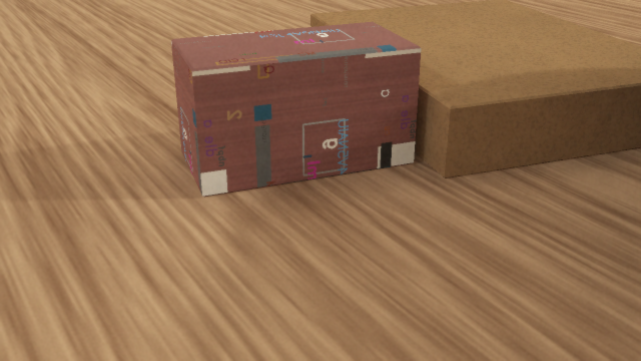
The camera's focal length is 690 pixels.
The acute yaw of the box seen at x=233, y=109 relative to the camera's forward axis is 70°.
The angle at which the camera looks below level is 26°.
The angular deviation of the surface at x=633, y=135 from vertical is 0°.
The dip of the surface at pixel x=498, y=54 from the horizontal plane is 0°.
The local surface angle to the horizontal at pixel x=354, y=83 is 90°.
